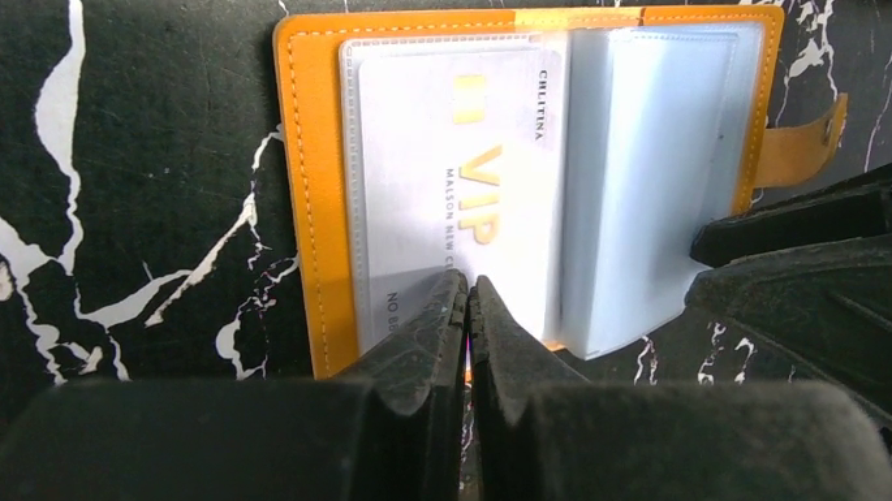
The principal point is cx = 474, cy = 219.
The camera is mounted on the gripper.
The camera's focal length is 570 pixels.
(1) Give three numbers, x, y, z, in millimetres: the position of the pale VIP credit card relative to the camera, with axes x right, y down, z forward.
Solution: -5, -19, 135
